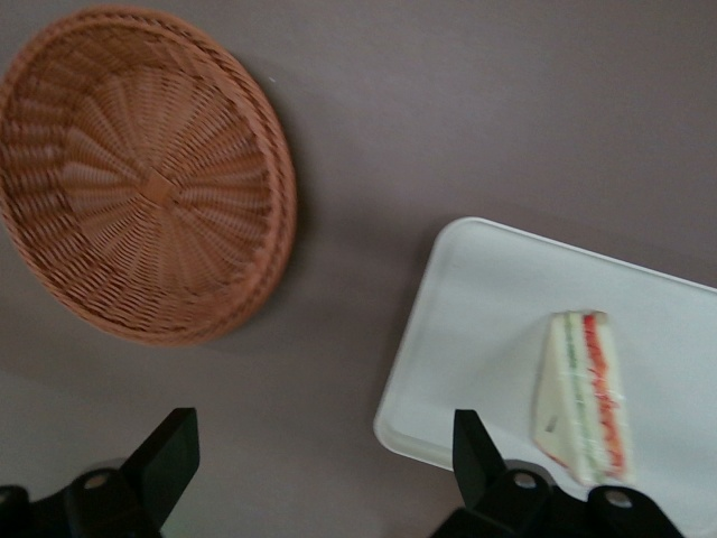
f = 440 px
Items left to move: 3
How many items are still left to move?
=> There are 3 items left to move.
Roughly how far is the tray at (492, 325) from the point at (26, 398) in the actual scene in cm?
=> 56.3
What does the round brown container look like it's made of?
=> Woven wicker
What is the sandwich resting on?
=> The white tray
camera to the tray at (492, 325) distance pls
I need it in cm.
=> 42.4
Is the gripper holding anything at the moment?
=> No, its black fingers are open with nothing between them.
